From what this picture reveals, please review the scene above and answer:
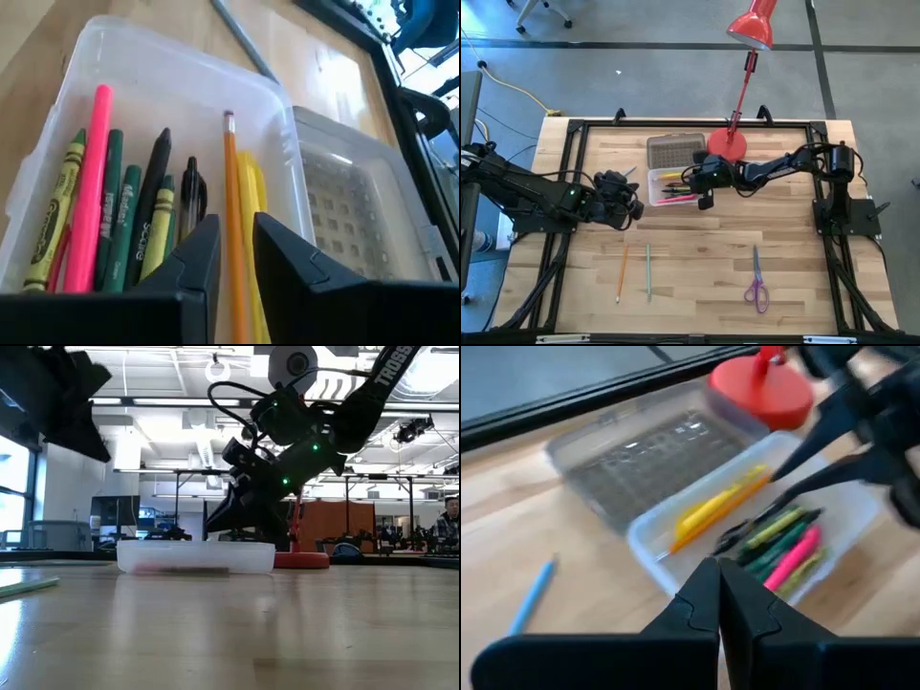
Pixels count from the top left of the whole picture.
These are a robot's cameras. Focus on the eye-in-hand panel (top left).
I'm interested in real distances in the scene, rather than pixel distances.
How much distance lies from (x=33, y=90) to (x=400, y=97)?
0.396 metres

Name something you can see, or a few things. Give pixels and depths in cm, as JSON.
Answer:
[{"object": "pink marker", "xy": [89, 191], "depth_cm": 13.7}, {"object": "orange pencil", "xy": [229, 172], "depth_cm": 19.6}]

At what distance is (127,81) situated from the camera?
198mm

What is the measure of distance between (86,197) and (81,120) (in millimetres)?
55

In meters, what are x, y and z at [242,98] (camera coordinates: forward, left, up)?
(0.213, -0.008, 0.050)

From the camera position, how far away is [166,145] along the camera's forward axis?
0.566 ft

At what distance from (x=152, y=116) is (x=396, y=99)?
33.4 cm

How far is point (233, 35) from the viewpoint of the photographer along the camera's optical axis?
0.297m

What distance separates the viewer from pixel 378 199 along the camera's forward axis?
279 mm

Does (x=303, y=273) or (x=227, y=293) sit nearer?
(x=303, y=273)

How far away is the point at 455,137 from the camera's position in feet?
6.185

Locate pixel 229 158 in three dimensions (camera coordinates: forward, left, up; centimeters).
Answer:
(20.1, 0.1, 0.8)

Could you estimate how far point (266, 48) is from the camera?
317 mm

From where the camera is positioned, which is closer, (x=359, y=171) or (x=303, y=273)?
(x=303, y=273)

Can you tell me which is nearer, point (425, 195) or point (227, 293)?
point (227, 293)

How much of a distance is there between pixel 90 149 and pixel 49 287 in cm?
6.7

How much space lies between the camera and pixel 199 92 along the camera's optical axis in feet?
0.676

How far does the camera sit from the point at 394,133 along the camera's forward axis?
0.381 metres
